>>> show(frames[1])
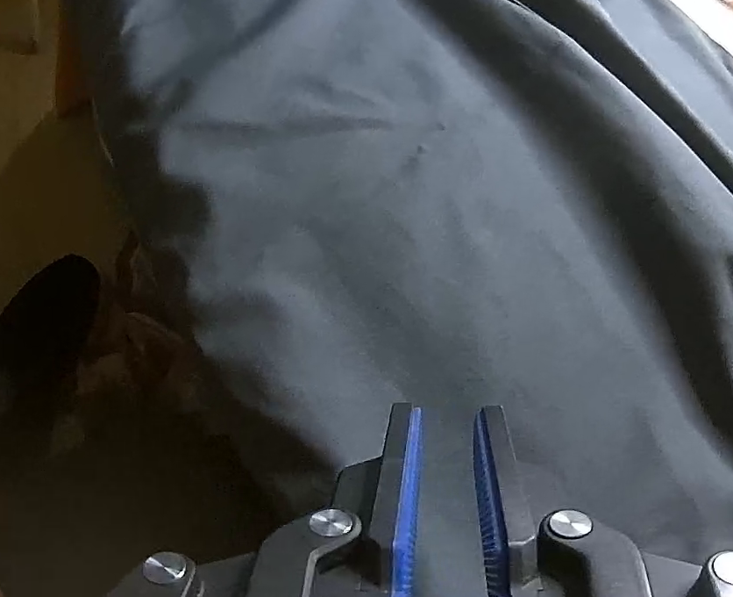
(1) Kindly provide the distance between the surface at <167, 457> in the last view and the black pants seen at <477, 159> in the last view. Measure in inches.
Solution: 12.8
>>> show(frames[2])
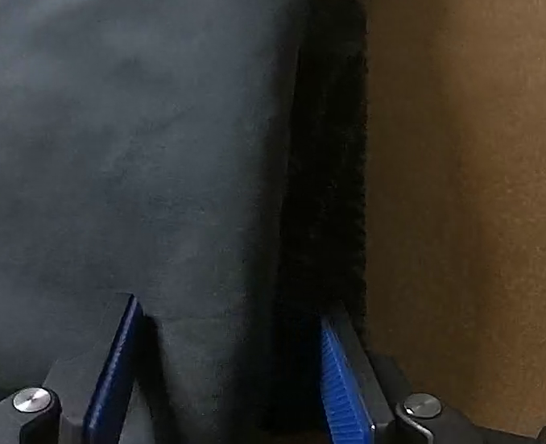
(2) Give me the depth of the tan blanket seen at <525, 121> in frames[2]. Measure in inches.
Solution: 7.4
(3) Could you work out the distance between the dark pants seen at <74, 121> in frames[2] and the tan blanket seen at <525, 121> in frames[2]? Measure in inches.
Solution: 6.8
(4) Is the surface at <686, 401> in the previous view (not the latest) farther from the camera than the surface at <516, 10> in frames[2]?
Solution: no
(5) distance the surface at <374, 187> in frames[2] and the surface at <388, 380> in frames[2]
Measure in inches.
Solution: 4.0
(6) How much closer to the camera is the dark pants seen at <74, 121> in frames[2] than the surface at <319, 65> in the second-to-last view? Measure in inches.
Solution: 2.3
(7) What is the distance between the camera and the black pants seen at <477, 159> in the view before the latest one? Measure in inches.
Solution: 7.4
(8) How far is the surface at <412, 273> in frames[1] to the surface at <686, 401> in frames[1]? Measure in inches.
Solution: 3.9
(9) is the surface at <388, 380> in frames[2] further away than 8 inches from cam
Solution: no
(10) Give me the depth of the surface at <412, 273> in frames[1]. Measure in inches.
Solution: 6.3
